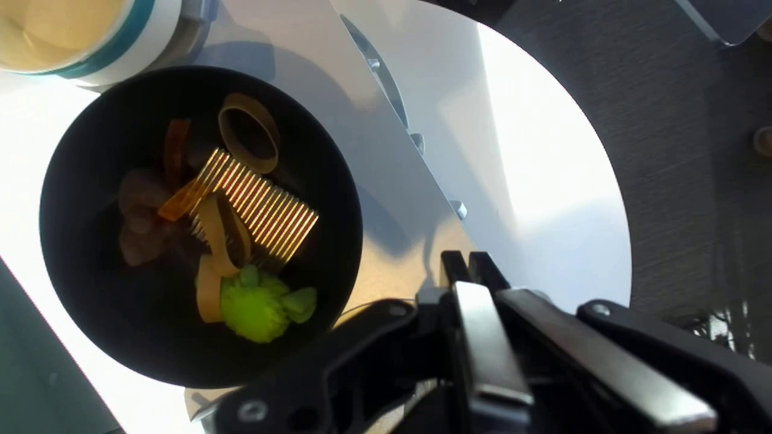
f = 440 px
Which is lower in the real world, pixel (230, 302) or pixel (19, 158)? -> pixel (19, 158)
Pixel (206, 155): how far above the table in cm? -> 3.7 cm
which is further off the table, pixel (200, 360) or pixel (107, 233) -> pixel (200, 360)
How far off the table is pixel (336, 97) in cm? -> 0.0 cm
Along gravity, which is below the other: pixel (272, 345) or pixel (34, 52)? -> pixel (34, 52)
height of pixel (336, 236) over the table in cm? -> 5.8 cm
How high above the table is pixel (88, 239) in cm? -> 6.8 cm
